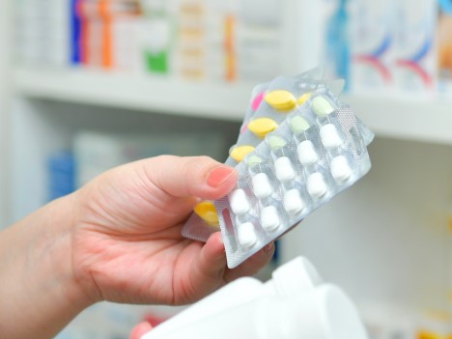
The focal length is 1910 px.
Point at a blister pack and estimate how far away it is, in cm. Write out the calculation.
Position in the image: (285, 165)
Opposite edges: (223, 240), (339, 84)
Apparent span = sqrt((339 - 223)^2 + (240 - 84)^2) = 194 px
Actual span: about 9.6 cm
Depth = focal length * actual span / apparent span = 1910 * 9.6 / 194 = 94.5 cm
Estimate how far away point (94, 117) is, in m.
1.79
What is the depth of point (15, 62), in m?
1.71
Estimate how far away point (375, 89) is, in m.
1.35
